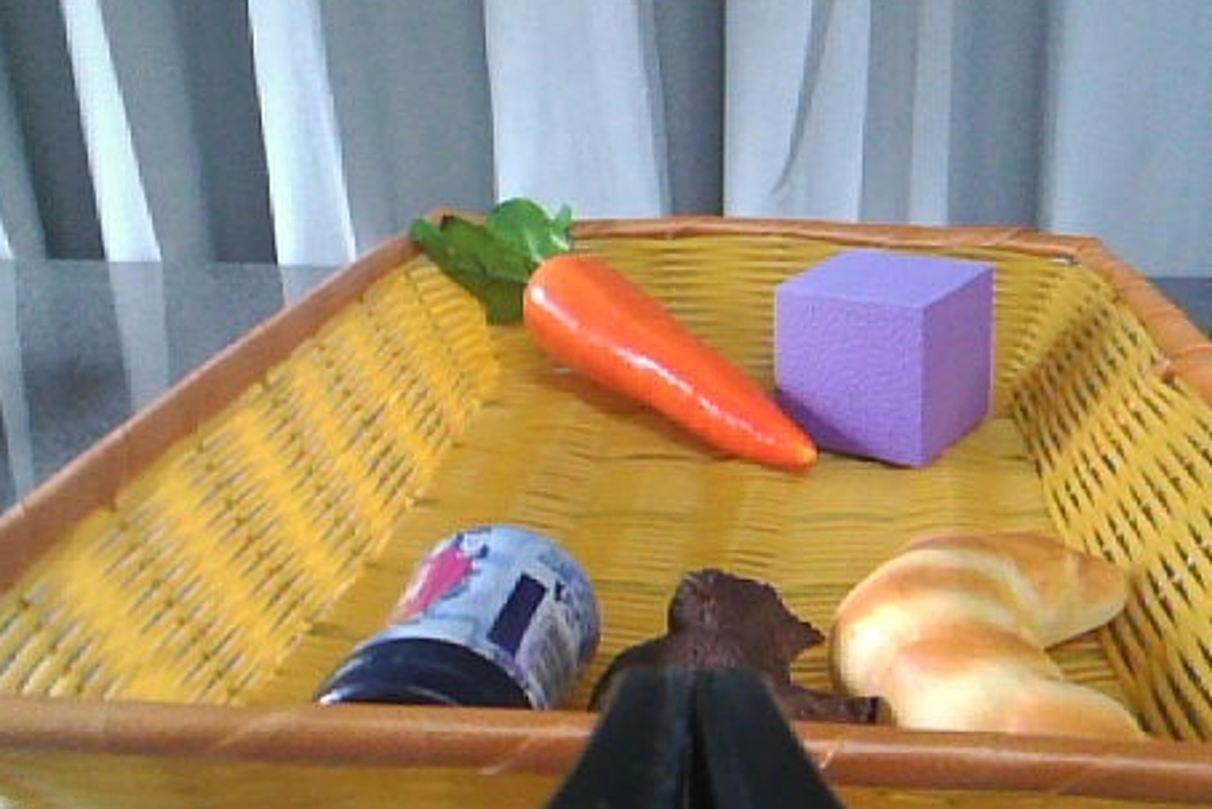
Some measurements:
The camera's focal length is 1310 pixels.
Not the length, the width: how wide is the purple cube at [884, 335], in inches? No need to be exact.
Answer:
3 inches
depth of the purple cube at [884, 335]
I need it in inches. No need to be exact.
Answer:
18 inches
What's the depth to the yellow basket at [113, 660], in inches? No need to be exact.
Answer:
11 inches
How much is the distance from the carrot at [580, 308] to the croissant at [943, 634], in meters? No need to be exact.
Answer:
0.24 meters
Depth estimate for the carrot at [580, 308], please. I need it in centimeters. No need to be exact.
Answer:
49 centimeters
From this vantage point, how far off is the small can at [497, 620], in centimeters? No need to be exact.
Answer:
28 centimeters
